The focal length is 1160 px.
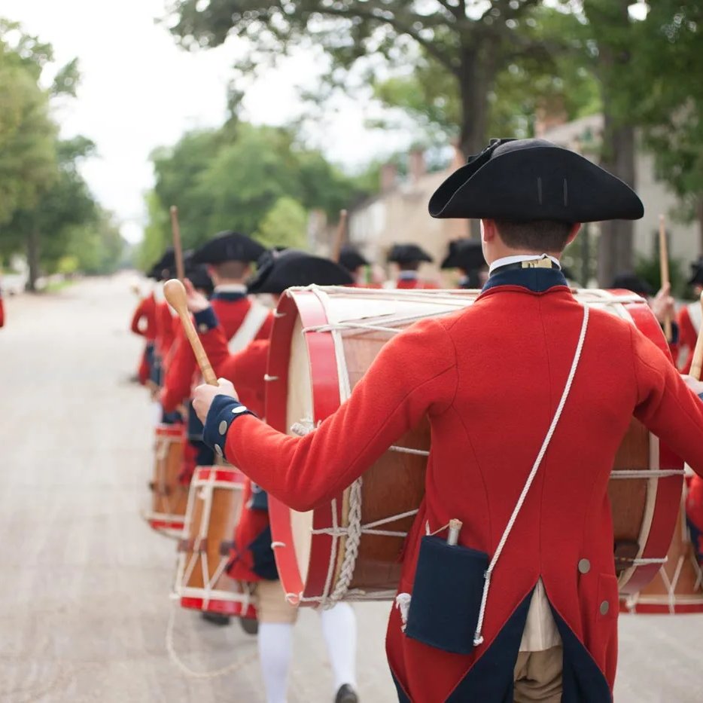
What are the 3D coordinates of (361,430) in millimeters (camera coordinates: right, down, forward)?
(22, 169, 2465)

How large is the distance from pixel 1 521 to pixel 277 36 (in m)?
15.2

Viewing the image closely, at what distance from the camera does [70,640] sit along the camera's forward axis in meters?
5.61

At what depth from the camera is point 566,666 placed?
2.61 metres

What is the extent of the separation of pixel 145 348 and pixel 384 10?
1125 cm

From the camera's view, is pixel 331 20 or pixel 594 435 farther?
pixel 331 20

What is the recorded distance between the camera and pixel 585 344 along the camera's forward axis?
2559 millimetres

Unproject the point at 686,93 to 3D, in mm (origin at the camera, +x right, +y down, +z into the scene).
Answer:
(3524, -2719, 12172)

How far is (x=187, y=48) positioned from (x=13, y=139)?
10.9m

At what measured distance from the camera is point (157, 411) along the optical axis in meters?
10.0

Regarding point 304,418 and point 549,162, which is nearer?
point 549,162

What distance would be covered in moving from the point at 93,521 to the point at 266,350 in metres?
4.14

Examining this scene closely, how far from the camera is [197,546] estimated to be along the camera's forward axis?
513 centimetres

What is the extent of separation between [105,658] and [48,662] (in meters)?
0.26

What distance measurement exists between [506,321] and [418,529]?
558mm

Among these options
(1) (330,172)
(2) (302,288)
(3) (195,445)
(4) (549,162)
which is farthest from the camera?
(1) (330,172)

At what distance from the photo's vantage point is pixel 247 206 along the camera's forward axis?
61.2 metres

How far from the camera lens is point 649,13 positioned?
38.8 feet

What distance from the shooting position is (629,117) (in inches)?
520

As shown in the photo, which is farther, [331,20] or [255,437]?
[331,20]

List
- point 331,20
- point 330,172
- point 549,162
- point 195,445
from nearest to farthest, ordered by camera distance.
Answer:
point 549,162, point 195,445, point 331,20, point 330,172

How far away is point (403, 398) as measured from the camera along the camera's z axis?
2.44m

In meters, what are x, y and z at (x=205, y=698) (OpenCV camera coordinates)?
(-0.62, 1.47, 4.91)
